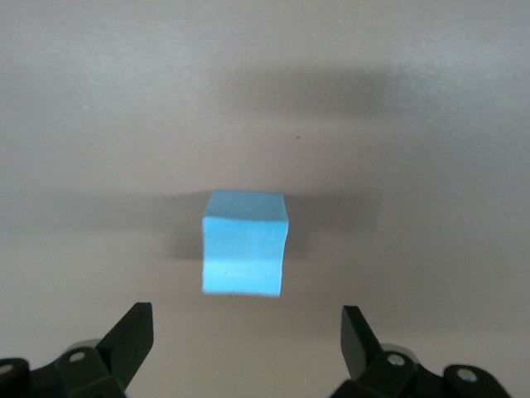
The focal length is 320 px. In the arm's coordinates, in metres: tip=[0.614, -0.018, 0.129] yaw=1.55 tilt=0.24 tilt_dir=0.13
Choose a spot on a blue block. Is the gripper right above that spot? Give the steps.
Blue block: pixel (245, 245)
Going straight down, the gripper lands at: (249, 259)
Error right in the picture ≈ -0.002 m
Error up in the picture ≈ 0.012 m
Picture right, in the arm's axes = (cos(yaw), sin(yaw)) = (cos(1.55), sin(1.55)) = (0.021, 1.000)
Picture up, in the arm's axes = (-sin(yaw), cos(yaw)) = (-1.000, 0.021)
Move = error right * picture right + error up * picture up = -0.002 * (0.021, 1.000) + 0.012 * (-1.000, 0.021) = (-0.012, -0.002) m
New position = tip + move = (0.614, -0.018) + (-0.012, -0.002) = (0.602, -0.020) m
Distance to move = sqrt((-0.012)^2 + (-0.002)^2) = 0.012 m
Lined up (within 0.02 m)? 0.012 < 0.02, so yes
